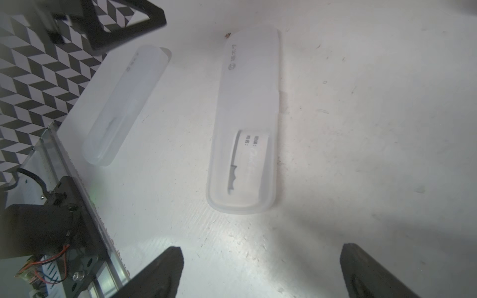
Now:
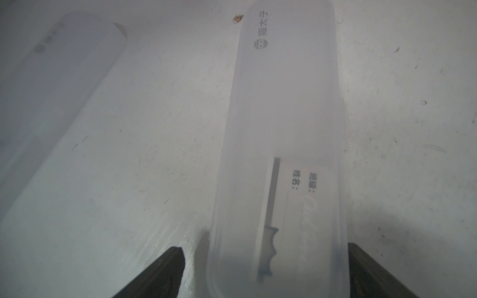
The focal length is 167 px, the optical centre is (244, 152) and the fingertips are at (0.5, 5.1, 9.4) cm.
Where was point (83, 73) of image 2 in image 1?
[146, 81]
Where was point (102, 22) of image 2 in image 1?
[157, 50]
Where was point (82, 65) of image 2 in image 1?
[145, 76]
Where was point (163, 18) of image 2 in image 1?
[189, 42]
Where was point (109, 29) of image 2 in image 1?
[160, 53]
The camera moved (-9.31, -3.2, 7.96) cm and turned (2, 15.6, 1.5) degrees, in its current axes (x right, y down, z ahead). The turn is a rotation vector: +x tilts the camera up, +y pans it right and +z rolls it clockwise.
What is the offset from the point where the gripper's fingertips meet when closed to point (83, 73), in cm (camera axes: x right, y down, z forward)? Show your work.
In image 1: (146, 81)
Lens distortion: small, but non-square pixels can throw off triangulation
Depth by eye ~ 16.7 cm
Right of the camera ~ -16.2 cm
Down from the camera ~ -7.4 cm
From the fingertips = (right, down, depth) - fingertips = (-16.2, -7.4, 16.7) - (0.5, 5.1, 9.4) = (-16.7, -12.5, 7.3) cm
Between the fingers? no
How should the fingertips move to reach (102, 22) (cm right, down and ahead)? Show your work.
In image 1: (157, 50)
Lens distortion: small, but non-square pixels can throw off triangulation
Depth by eye ~ 18.1 cm
Right of the camera ~ -15.4 cm
Down from the camera ~ -13.2 cm
From the fingertips = (right, down, depth) - fingertips = (-15.4, -13.2, 18.1) - (0.5, 5.1, 9.4) = (-15.9, -18.3, 8.7) cm
Between the fingers? no
